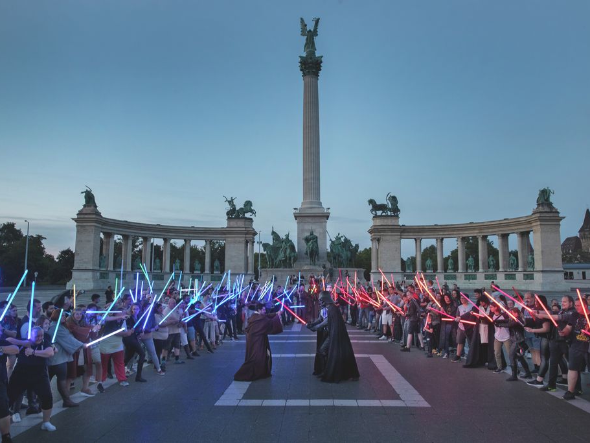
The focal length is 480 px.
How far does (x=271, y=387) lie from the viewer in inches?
406

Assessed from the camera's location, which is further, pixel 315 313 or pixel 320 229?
pixel 320 229

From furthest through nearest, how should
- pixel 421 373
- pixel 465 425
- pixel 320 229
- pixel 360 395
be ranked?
pixel 320 229
pixel 421 373
pixel 360 395
pixel 465 425

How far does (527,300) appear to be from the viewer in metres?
11.4

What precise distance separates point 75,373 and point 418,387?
7.10m

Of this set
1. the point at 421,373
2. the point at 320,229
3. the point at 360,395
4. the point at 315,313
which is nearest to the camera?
the point at 360,395

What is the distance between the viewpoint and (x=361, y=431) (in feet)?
24.1

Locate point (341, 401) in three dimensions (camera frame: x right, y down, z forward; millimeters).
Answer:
(891, 3437, 9166)

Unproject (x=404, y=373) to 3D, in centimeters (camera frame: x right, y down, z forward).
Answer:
(274, 379, 1201)

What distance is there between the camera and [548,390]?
10186mm

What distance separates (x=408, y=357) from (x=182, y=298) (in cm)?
745

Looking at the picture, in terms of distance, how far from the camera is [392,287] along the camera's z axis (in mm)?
19216

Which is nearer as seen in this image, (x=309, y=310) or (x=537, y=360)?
(x=537, y=360)

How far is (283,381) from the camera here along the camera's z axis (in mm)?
10981

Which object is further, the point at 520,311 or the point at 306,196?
the point at 306,196

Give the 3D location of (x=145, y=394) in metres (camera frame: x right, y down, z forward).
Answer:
(-3.10, 3.57, 9.83)

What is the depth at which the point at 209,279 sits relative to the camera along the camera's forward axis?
5894 cm

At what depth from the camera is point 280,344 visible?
17.4 meters

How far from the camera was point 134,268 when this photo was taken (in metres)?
66.8

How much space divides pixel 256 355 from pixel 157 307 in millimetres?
3162

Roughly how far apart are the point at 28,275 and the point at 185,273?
1206 inches

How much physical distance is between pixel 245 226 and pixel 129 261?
1534cm

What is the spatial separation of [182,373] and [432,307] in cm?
795
